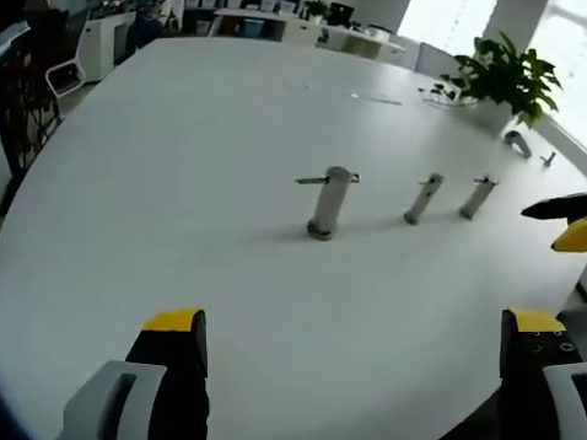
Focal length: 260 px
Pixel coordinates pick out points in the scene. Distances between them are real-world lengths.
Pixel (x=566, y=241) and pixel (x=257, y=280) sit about 25.0 cm from each other.
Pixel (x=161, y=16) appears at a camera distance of 269.8 cm.
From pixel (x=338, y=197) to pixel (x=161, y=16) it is 450.1 cm.
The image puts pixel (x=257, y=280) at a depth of 19.2 cm.
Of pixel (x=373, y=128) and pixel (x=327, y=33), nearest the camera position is pixel (x=373, y=128).
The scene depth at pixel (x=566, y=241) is 11.7 cm.
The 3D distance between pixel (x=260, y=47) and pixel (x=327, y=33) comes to 406.0 cm.
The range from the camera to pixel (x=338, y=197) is 19.8 cm.
